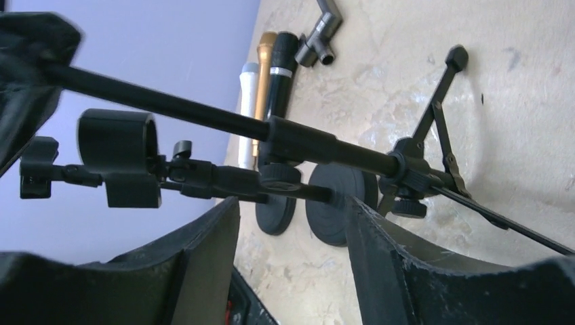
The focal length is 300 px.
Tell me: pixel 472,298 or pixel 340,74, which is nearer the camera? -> pixel 472,298
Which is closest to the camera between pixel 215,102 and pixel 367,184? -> pixel 367,184
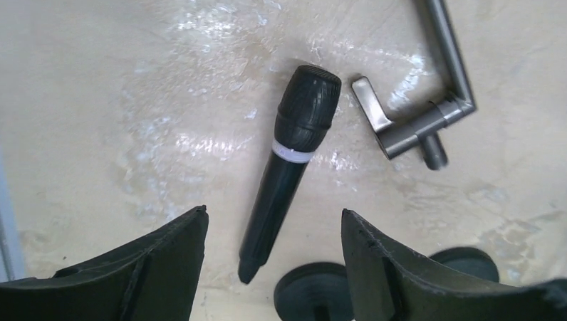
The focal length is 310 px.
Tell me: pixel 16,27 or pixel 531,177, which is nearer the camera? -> pixel 16,27
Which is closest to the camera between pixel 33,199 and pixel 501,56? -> pixel 501,56
